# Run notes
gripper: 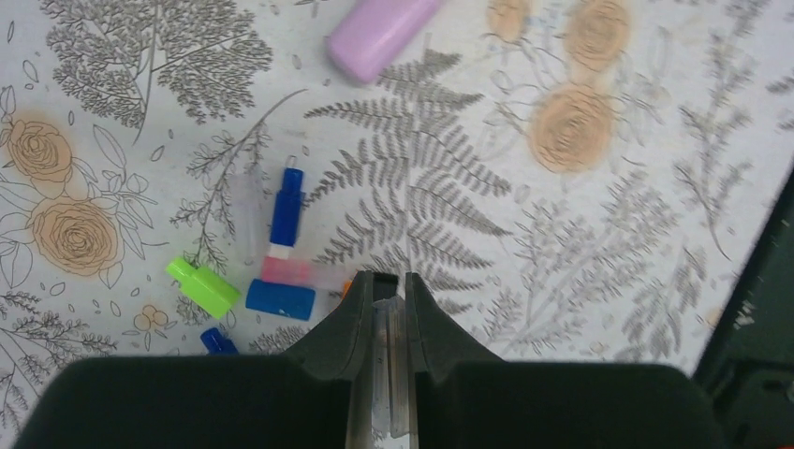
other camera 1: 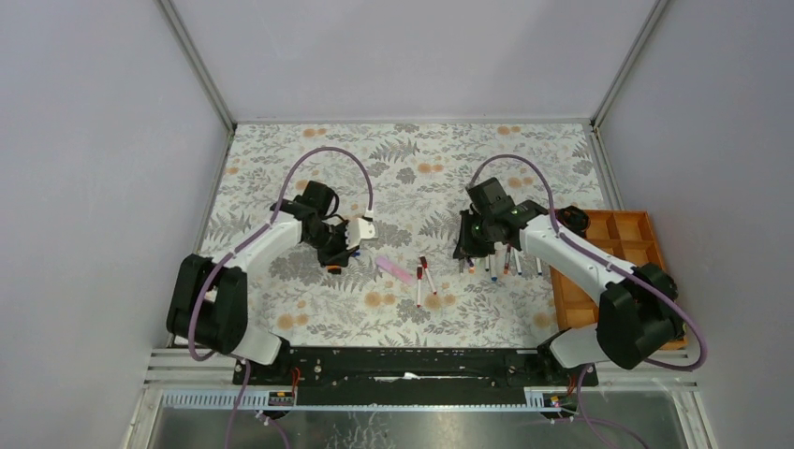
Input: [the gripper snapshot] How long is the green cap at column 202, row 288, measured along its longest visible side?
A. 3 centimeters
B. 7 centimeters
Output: A
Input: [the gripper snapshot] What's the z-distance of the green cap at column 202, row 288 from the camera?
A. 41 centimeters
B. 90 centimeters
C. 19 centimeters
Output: C
